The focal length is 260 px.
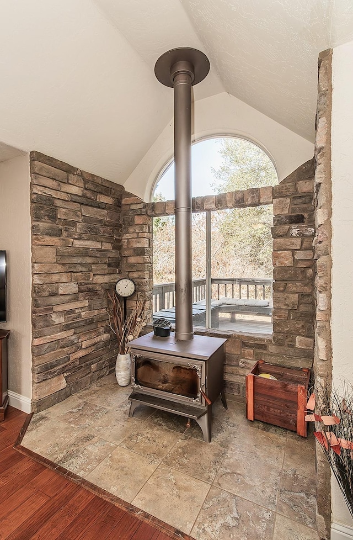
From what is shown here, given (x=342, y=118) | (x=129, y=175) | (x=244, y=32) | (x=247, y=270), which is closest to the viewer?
(x=342, y=118)

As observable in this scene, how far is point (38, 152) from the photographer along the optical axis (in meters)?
2.55

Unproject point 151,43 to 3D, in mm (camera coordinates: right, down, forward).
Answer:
(-209, -1885, 2191)

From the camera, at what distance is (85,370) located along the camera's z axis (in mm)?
3115

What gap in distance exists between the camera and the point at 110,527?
1488 millimetres

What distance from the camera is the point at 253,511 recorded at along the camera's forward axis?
1.57 meters

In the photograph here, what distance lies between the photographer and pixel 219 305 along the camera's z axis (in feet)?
10.2

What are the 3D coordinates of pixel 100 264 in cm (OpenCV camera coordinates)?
(-96, -7, 329)

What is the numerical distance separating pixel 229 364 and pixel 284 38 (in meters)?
2.70

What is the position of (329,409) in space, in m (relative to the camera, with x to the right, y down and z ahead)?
(0.77, 0.71, 1.34)

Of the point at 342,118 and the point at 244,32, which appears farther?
the point at 244,32

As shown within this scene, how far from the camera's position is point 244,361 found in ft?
9.12

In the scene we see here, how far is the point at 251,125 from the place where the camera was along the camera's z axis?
2.78 metres

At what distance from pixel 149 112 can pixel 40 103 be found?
3.75 feet

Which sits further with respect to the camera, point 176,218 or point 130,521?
point 176,218

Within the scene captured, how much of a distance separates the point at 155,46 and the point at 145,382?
296cm

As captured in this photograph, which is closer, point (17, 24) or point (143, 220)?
point (17, 24)

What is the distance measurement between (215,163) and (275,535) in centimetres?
314

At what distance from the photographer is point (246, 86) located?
2.34 m

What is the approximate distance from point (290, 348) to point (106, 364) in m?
2.26

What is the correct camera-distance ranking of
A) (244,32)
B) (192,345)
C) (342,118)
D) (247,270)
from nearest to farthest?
(342,118) < (244,32) < (192,345) < (247,270)

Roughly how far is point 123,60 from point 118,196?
1.56m

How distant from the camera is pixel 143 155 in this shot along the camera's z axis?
3408 mm
